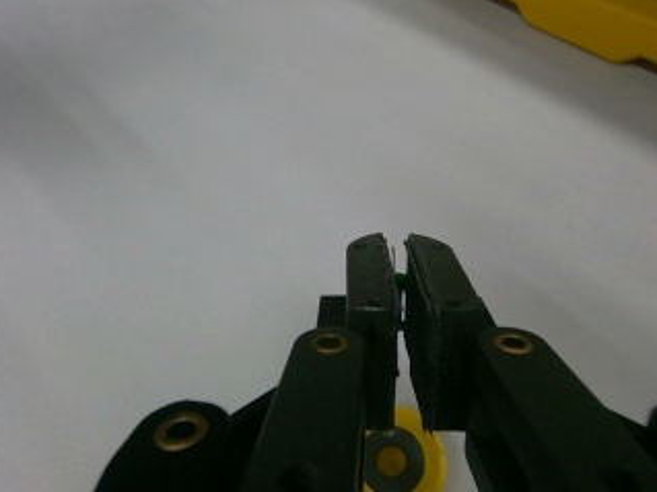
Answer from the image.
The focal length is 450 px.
**Question:** Estimate how far the spot at pixel [408, 412] lies from the spot at pixel [68, 188] in the physical scene.
**Answer:** roughly 166 millimetres

**Question:** distance from camera to the spot at pixel [375, 151]?
**Answer:** roughly 186 millimetres

**Question:** Camera distance of the spot at pixel [503, 455]?
**Answer:** roughly 65 millimetres

